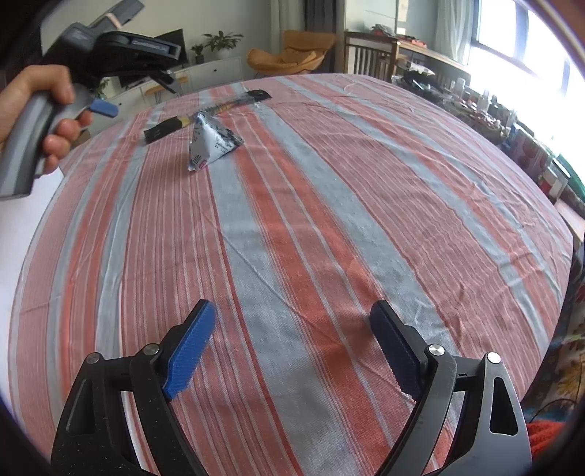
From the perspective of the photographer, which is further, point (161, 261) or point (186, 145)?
point (186, 145)

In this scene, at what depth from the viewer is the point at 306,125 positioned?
25.7cm

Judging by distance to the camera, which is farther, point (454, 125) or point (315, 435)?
point (454, 125)

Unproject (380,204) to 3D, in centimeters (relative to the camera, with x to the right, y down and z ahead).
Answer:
(7.1, -2.9, 16.6)

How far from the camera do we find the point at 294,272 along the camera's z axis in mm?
132

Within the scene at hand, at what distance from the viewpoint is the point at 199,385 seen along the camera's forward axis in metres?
0.09

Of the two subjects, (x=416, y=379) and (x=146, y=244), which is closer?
(x=416, y=379)

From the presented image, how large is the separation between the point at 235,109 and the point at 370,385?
37.6 cm

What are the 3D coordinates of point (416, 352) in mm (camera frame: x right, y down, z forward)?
(47, 41, 66)

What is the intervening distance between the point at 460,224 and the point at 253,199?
0.581ft

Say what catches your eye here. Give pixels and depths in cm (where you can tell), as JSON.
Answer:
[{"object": "cluttered shelf", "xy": [512, 121]}, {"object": "tablecloth", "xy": [329, 220], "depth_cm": 15.7}, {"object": "long packet", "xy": [205, 117], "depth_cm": 17.9}, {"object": "pouch", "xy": [210, 145], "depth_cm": 19.2}]

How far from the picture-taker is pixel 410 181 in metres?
0.19

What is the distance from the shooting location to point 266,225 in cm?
15.5

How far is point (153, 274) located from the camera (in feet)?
0.43

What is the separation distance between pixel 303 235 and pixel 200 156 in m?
0.13

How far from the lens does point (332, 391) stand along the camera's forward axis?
0.09 meters

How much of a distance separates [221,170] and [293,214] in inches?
3.54

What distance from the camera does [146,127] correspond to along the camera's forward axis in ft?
1.02
